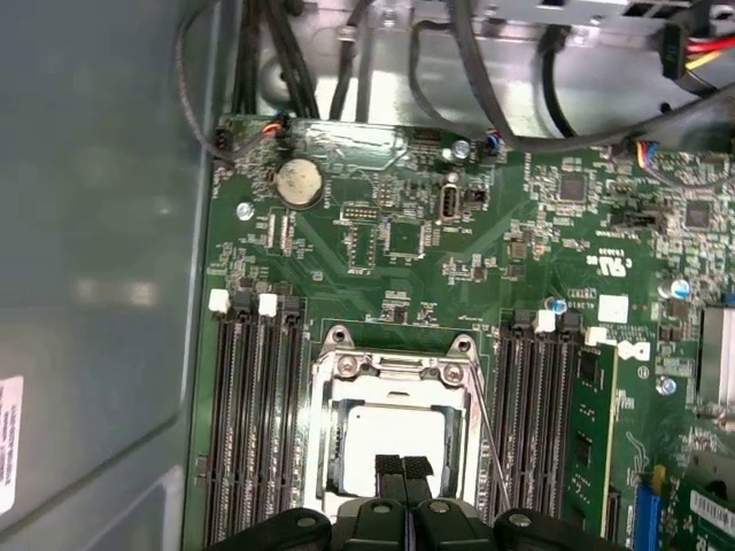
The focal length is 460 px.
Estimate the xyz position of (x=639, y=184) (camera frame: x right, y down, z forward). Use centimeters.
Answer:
(12.3, -4.4, 20.4)

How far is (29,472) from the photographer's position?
106 mm

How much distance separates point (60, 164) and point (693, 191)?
24.2cm

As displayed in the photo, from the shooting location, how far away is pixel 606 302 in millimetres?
203

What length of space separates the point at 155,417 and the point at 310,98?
0.155 metres

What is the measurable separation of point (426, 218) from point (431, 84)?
69mm

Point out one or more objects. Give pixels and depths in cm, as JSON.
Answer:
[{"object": "silvery cpu cover", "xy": [391, 364], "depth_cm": 19.6}]

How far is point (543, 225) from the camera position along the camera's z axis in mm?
204

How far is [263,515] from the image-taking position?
0.653 ft

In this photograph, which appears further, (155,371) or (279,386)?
(279,386)

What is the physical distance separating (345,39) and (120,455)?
0.199 meters

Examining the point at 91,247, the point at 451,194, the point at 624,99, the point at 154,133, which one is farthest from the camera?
the point at 624,99

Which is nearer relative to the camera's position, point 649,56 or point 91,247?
point 91,247

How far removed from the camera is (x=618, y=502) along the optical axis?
193 millimetres

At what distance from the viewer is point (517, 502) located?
20.0 cm

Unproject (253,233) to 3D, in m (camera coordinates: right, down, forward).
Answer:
(-0.051, -0.022, 0.204)

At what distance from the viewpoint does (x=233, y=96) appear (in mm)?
218

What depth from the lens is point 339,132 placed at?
0.671 feet
